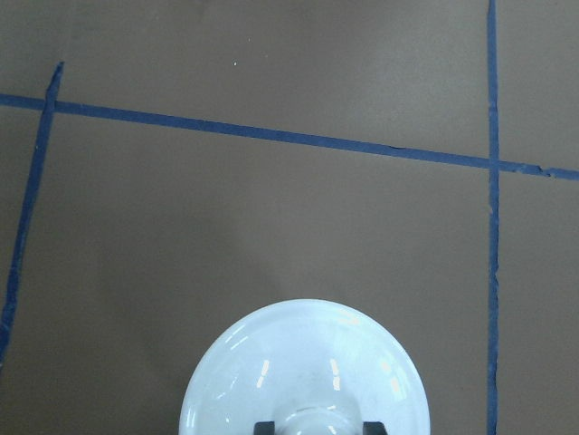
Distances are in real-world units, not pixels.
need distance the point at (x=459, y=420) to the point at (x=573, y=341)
~13.0cm

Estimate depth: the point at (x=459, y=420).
~35.2cm

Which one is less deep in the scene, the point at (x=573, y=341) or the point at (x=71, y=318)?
the point at (x=71, y=318)

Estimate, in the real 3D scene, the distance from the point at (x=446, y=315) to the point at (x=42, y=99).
~38.8cm

